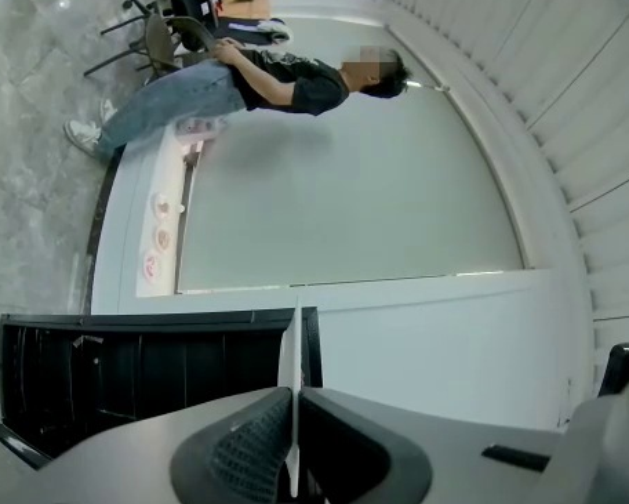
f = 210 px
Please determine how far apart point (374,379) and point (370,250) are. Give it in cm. That's roughly 62.0 centimetres.
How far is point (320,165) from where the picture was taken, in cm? It's about 126.7 centimetres away.
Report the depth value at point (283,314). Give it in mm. Estimated at 351 millimetres.
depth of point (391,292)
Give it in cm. Roughly 78.5 centimetres from the viewpoint.
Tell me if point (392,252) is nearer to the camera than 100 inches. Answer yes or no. Yes.
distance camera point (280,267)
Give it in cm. Its depth is about 101.3 centimetres.
